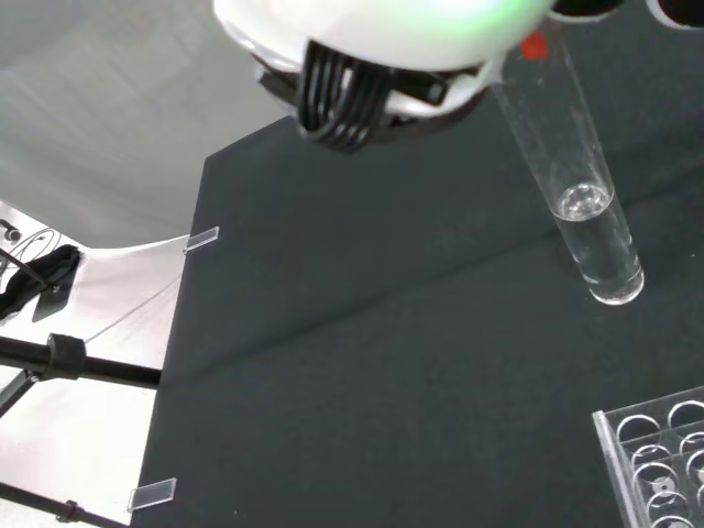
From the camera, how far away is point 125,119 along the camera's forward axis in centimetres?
141.5

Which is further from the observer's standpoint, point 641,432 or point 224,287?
point 224,287

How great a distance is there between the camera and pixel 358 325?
1.816 feet

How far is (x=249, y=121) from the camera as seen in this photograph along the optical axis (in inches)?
55.44

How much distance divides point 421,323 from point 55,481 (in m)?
1.495

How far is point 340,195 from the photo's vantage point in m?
0.670

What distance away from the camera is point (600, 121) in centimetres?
55.6

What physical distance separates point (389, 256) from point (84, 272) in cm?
194.0

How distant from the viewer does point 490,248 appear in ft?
1.749

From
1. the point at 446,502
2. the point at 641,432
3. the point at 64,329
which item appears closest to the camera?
the point at 641,432

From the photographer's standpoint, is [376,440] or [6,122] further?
[6,122]

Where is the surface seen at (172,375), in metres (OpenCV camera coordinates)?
(-0.172, 0.104, 0.634)

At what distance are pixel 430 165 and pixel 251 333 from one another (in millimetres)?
228

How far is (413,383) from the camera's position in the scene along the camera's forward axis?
492mm

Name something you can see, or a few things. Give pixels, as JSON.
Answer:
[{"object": "little clear liquid", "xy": [598, 248]}]

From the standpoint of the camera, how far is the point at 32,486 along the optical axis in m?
1.719

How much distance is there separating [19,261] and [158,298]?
0.803m

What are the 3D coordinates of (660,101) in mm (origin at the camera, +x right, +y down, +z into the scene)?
(241, -129, 536)
